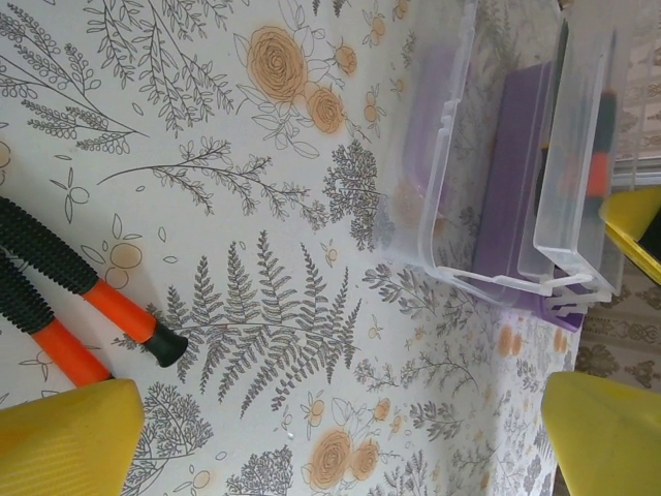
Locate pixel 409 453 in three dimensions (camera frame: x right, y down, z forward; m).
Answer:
(0.065, 0.176, 0.344)

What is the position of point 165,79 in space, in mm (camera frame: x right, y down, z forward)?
(-75, -76, 179)

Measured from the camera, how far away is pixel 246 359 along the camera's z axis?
0.720 feet

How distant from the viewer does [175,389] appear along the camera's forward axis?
0.192 metres

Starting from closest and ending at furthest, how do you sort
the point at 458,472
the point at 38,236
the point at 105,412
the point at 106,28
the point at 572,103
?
the point at 105,412
the point at 38,236
the point at 106,28
the point at 572,103
the point at 458,472

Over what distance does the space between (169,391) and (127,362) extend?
2.6 cm

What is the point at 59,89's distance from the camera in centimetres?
15.1

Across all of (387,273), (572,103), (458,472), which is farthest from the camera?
(458,472)

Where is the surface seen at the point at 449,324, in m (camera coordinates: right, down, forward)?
(0.109, 0.072, 0.379)

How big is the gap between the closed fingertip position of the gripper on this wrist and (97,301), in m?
0.113

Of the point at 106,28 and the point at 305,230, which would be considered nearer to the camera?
the point at 106,28

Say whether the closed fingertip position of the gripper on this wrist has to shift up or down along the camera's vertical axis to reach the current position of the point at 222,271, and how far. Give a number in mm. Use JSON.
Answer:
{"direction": "up", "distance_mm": 23}

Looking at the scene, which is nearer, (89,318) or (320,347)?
(89,318)

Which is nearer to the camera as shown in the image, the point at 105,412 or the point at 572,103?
the point at 105,412

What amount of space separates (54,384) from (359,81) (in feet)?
0.778

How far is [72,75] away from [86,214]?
5.3 centimetres

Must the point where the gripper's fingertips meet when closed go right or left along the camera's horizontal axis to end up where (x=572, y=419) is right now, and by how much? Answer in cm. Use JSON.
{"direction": "right", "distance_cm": 4.8}

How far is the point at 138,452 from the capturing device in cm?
18.1

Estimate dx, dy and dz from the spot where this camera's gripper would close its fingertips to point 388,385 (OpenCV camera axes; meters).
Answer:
(0.041, 0.073, 0.222)

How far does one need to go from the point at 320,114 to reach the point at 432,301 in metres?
0.192

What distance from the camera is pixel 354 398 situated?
28.7 centimetres

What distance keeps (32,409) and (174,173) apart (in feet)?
0.418

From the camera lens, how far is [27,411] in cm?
7.6

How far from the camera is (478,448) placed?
1.465 ft

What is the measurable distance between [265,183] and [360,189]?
79 mm

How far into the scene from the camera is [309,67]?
0.777 feet

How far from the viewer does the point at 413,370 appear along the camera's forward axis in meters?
0.340
